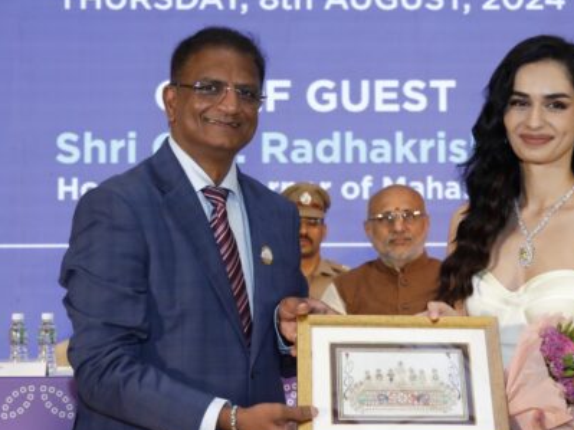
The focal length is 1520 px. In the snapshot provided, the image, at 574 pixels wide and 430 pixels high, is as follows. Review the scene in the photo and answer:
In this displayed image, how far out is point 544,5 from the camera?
5916mm

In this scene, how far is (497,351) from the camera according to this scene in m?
2.46

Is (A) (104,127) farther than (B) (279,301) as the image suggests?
Yes

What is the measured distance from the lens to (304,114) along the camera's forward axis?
6.03 meters

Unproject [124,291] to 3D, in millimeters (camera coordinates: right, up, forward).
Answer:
(-250, -118, 2371)

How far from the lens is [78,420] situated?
2527mm

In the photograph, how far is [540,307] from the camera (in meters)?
2.63

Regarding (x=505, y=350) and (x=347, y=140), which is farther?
(x=347, y=140)

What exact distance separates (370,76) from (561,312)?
3.49 m

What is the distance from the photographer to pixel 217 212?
2513mm

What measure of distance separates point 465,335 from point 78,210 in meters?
0.66

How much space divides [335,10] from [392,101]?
421 millimetres

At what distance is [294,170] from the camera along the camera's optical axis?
19.7 feet

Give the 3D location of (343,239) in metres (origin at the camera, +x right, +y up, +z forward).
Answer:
(0.22, -0.10, 6.00)

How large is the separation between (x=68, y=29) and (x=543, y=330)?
3873mm

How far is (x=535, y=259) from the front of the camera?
2694mm

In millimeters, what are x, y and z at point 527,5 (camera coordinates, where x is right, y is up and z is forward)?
(943, 826, 5924)

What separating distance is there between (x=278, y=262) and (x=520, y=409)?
0.47 metres

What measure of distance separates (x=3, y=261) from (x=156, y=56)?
997 mm

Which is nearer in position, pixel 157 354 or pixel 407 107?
pixel 157 354

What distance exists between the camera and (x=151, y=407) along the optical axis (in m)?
2.33
